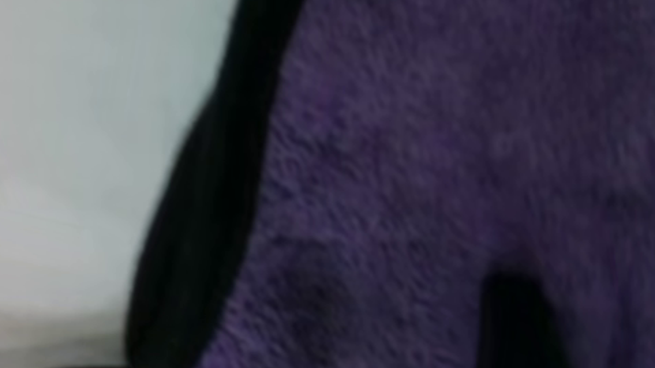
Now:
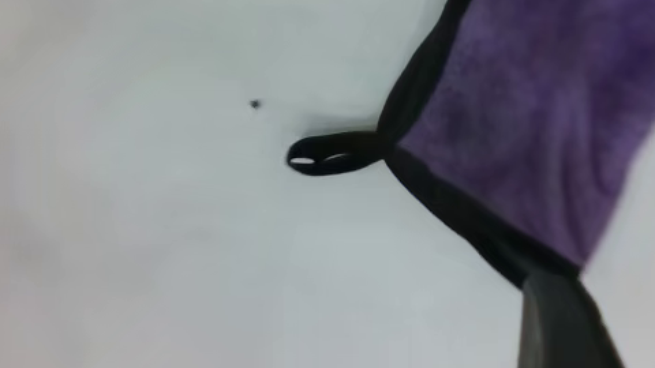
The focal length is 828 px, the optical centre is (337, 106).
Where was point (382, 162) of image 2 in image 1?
out of view
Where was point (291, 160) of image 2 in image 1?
out of view
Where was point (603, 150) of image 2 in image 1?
out of view
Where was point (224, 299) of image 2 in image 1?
out of view
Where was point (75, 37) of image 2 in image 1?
out of view
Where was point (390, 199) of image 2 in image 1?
out of view
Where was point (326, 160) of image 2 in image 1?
out of view
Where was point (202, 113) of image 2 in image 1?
out of view
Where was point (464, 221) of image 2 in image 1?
out of view
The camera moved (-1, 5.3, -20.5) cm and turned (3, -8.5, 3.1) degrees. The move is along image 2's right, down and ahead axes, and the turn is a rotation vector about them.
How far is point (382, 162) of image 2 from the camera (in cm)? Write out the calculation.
Match in image 1: out of view, so can't triangulate
Depth by eye: about 35.4 cm
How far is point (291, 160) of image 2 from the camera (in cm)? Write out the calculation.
Match in image 1: out of view, so can't triangulate
Depth by eye: about 36.5 cm
